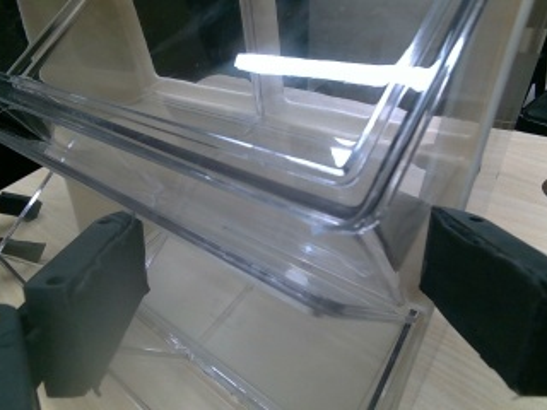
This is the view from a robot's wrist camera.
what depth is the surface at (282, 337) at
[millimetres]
269 millimetres.
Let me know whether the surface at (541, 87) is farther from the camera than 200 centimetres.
No.
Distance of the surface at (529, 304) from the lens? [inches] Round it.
3 inches.
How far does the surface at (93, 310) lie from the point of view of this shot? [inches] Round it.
3 inches.
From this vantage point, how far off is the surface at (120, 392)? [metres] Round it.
0.25 metres.
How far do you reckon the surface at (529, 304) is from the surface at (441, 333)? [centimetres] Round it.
20 centimetres.
